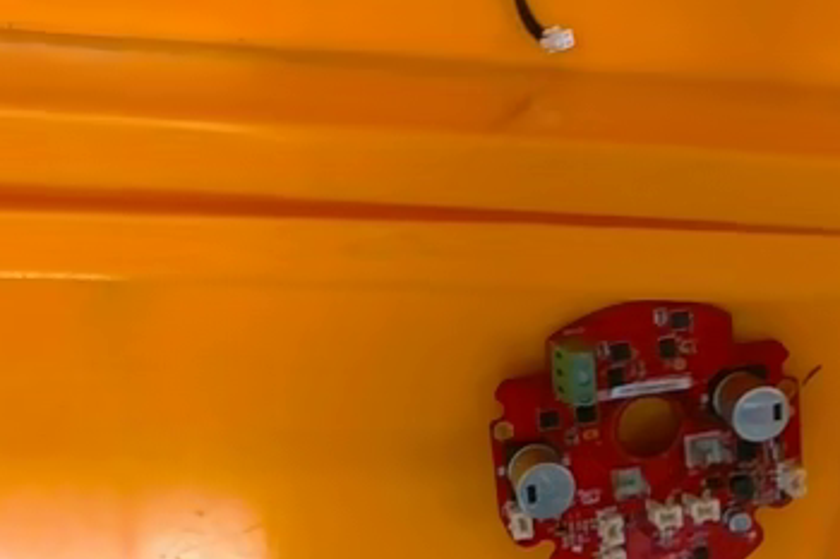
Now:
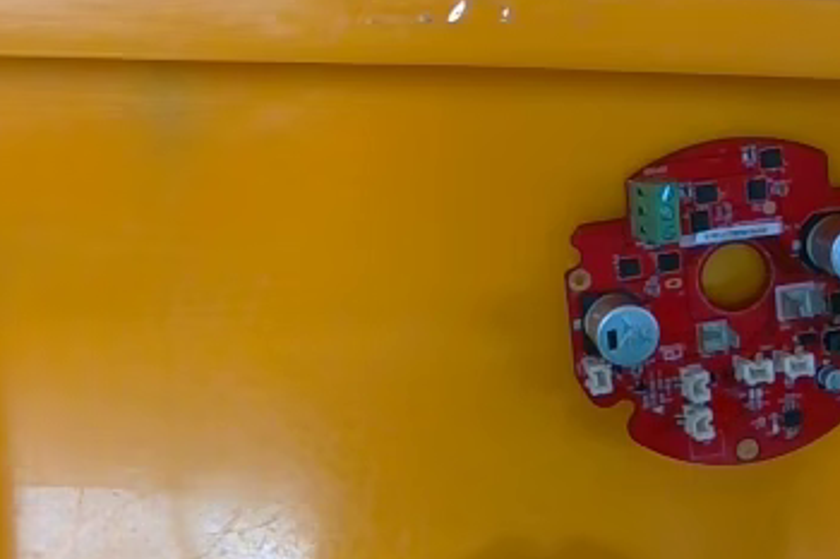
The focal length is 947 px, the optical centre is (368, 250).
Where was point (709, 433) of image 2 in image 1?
out of view
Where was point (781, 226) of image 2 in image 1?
[690, 381]
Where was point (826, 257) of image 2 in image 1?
[730, 418]
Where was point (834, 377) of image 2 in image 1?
[737, 520]
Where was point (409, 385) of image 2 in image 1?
[344, 521]
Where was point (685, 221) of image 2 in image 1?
[601, 378]
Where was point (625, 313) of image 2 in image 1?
[543, 470]
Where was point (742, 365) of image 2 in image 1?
[654, 510]
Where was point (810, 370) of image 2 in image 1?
[715, 515]
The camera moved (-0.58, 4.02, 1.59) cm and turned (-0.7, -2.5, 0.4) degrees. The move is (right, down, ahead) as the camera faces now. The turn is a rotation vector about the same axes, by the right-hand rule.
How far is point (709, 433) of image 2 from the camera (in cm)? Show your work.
Match in image 1: out of view, so can't triangulate
Estimated depth ≈ 25.7 cm
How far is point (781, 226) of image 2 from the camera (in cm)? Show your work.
Match in image 1: (690, 381)
Lens distortion: small
With the camera's turn undone = (690, 381) rotated by (0.7, 2.5, -0.4) degrees = (737, 369)
Shift in y = 369 − 226 = 143 px
Pixels from centre = 369 − 250 = 119 px
Depth = (focal length × move down − pixels from centre × move ahead) / shift = (947 × 4.02 − 119 × 1.59) / 143 = (3806.94 − 189.21) / 143 = 3617.73 / 143 = 25.3 cm
